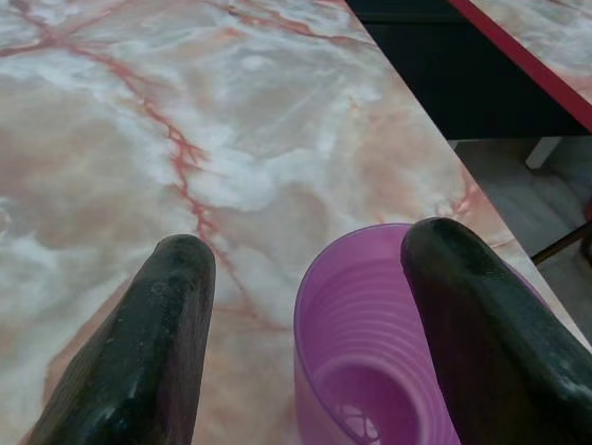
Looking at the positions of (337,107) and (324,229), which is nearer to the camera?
(324,229)

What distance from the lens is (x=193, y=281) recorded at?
77 mm

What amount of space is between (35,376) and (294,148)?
0.633ft

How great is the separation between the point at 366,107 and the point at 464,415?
0.918 ft

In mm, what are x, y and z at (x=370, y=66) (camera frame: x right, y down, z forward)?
(64, -135, 373)

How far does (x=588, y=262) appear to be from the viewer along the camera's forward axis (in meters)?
1.05

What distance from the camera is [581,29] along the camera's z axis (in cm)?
50.0

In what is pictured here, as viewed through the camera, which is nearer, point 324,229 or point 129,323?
point 129,323

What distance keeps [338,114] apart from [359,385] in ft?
0.66

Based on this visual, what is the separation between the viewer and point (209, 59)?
13.92 inches

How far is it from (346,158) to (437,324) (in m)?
0.21

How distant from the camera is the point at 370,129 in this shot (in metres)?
0.31

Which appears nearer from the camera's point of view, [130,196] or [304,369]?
[304,369]

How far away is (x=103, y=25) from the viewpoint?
37.6cm

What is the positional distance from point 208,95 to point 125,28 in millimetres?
132

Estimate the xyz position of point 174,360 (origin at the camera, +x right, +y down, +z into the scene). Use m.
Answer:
(-0.018, 0.020, 0.062)

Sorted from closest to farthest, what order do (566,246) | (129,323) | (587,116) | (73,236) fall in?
(129,323) → (73,236) → (587,116) → (566,246)

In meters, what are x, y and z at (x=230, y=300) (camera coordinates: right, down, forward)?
(-0.032, 0.037, 0.203)

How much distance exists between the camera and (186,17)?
1.319 ft

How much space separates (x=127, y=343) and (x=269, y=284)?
15.2cm

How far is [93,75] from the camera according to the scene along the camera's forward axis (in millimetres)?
322

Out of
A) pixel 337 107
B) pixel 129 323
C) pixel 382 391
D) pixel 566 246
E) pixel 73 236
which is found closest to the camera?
pixel 129 323

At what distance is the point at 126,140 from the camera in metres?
0.28
